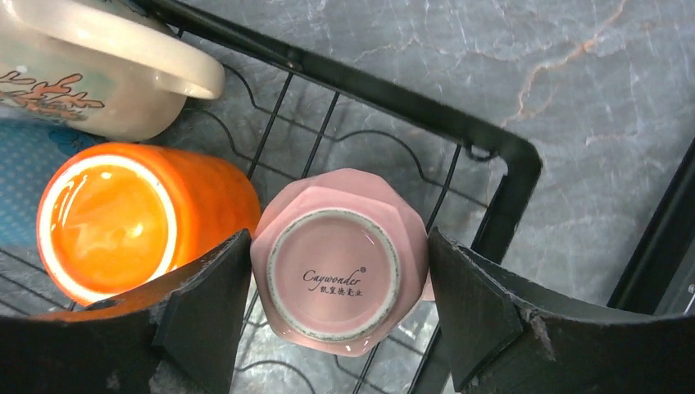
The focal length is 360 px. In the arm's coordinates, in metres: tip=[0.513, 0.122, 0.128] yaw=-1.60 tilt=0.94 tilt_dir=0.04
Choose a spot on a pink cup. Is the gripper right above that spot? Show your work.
Pink cup: pixel (334, 275)
Going straight down, the gripper lands at: (342, 238)
Gap right in the image ≈ 0.000 m
Gap up in the image ≈ -0.012 m
Image right, in the arm's axes = (cos(yaw), sin(yaw)) = (cos(-1.60), sin(-1.60)) = (-0.029, -1.000)
Image up, in the arm's axes = (-sin(yaw), cos(yaw)) = (1.000, -0.029)
Move = gap right × image right + gap up × image up = 0.000 × (-0.029, -1.000) + (-0.012) × (1.000, -0.029) = (-0.012, 0.000) m
New position = tip + move = (0.513, 0.122) + (-0.012, 0.000) = (0.501, 0.122) m
Distance to move = √((-0.012)² + 0.000²) = 0.012 m
Lined up (within 0.02 m)? 0.012 < 0.02, so yes
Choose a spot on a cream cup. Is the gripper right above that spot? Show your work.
Cream cup: pixel (90, 78)
Going straight down, the gripper lands at: (342, 238)
Gap right in the image ≈ -0.130 m
Gap up in the image ≈ 0.079 m
Image right, in the arm's axes = (cos(yaw), sin(yaw)) = (cos(-1.60), sin(-1.60)) = (-0.029, -1.000)
Image up, in the arm's axes = (-sin(yaw), cos(yaw)) = (1.000, -0.029)
Move = gap right × image right + gap up × image up = -0.130 × (-0.029, -1.000) + 0.079 × (1.000, -0.029) = (0.083, 0.128) m
New position = tip + move = (0.513, 0.122) + (0.083, 0.128) = (0.596, 0.250) m
Distance to move = √(0.083² + 0.128²) = 0.153 m
Lined up (within 0.02 m)? 0.153 ≥ 0.02, so no
